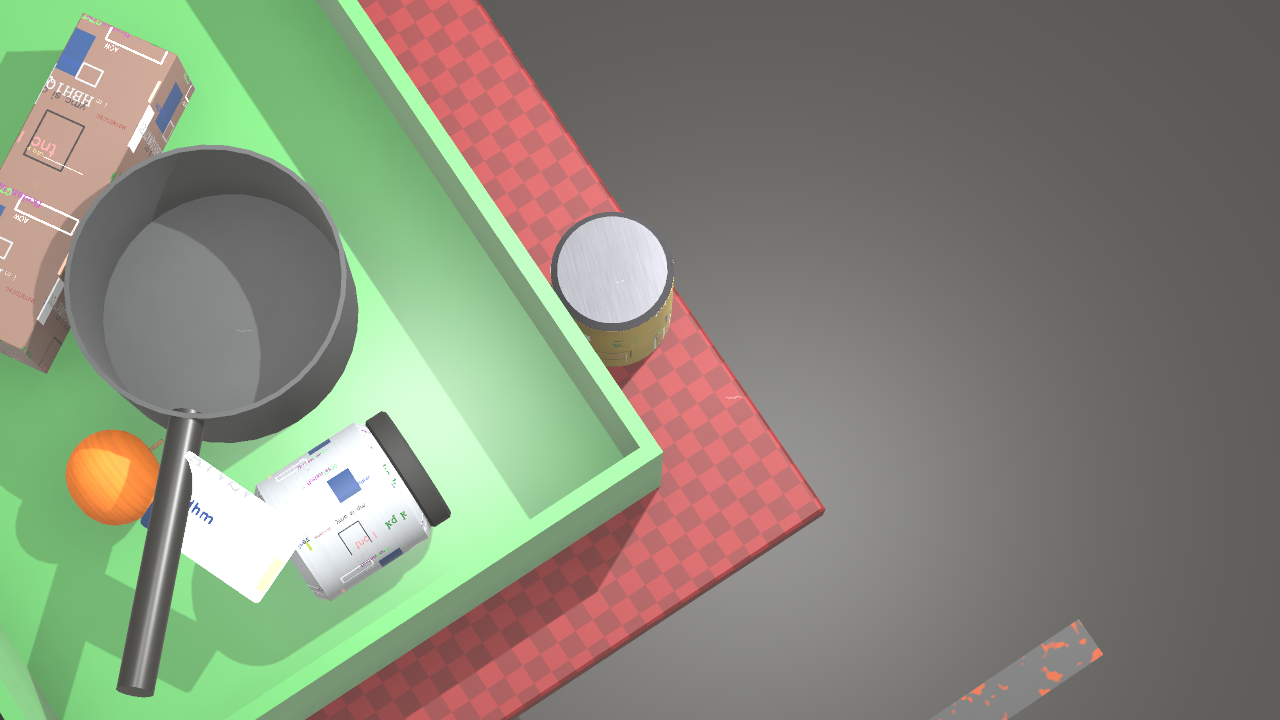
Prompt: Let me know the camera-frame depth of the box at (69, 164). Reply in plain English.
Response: 5.3 feet or so.

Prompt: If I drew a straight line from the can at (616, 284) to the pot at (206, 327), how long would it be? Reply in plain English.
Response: It comes to 0.9 feet.

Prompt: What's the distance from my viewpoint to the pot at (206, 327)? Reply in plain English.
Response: The depth is 5.4 feet.

